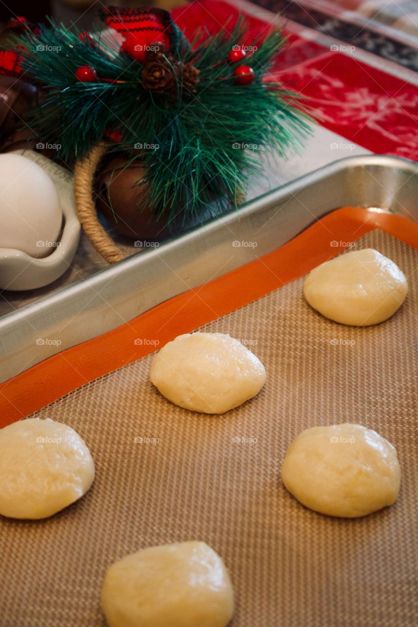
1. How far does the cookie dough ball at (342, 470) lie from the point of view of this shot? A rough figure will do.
15 inches.
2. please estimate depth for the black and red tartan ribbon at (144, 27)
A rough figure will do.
18 inches.
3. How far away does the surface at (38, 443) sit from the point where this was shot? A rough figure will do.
15 inches.
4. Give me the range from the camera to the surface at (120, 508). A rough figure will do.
15 inches.
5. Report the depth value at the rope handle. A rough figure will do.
18 inches.
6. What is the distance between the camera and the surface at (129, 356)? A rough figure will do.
17 inches.
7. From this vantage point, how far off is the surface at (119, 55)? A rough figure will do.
18 inches.
